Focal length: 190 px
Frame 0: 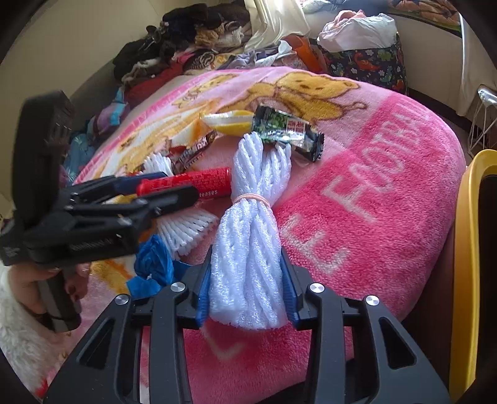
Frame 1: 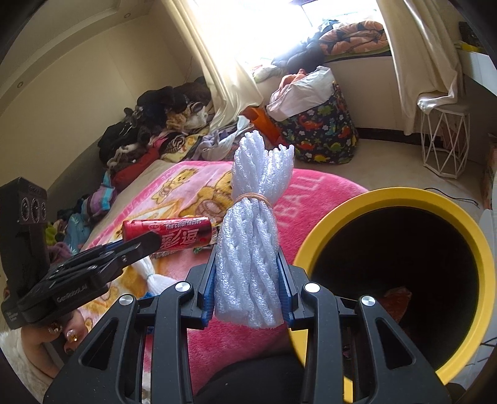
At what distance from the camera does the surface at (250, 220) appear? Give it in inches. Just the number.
4.4
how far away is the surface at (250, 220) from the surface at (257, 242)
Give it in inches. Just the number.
0.6
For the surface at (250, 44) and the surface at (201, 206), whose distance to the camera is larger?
surface at (250, 44)
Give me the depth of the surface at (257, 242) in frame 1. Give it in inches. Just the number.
4.1
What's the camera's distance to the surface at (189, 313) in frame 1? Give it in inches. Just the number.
2.6
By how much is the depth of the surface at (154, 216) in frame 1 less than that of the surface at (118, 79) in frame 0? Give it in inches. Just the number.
21.6
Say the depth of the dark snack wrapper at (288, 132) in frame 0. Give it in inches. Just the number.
7.0
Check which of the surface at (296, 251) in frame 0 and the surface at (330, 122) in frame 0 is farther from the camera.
surface at (330, 122) in frame 0
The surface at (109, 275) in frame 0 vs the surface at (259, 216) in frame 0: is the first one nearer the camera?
no
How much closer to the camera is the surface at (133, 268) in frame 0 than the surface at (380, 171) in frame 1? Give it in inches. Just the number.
30.2
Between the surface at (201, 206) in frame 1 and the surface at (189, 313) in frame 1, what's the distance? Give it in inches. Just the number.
15.7
